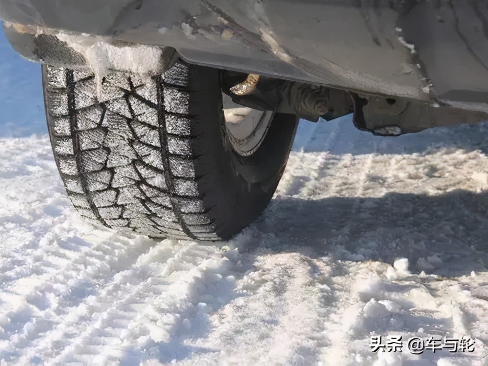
- Depth check: which is nearer the camera, the wheel rim or the point at 203,146?
- The point at 203,146.
- Any idea how far the point at 154,153 is from the wheel rim near 246,126 in feet? A rough figure will do.
- 1 foot.
- Tell me how far into the scene the point at 262,281 sits, measured from the camera. [feet] A rough figure will do.
- 4 feet.
- Let me check the distance from the point at 363,206 to the point at 262,281. [feet] A rough figure will do.
- 1 foot.
- How much distance separates the camera from the point at 363,206 in feet? A rough figure will do.
- 5 feet.
